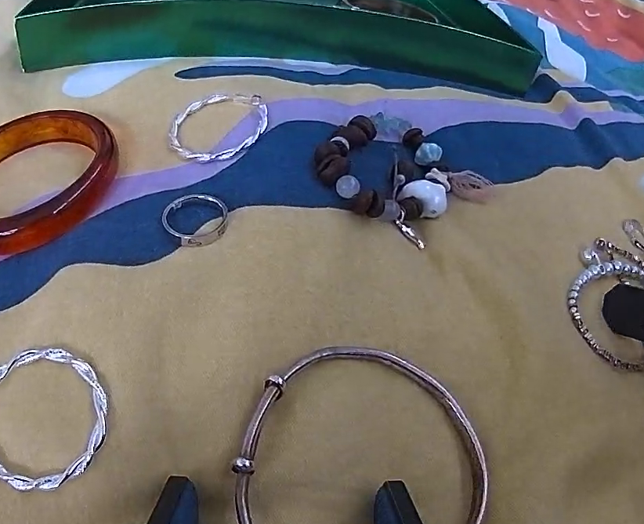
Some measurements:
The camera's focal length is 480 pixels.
Give me the range from the camera to the spot at [313, 326]. -> about 0.13 meters
Which is nearer in depth, the spot at [348, 320] or the spot at [152, 52]? -> the spot at [348, 320]
How far away from the viewer does the spot at [533, 425] sit? -> about 0.12 meters
Taking 0.07 meters as the threshold, is the spot at [269, 176] beyond it from the camera? True or false? -> true
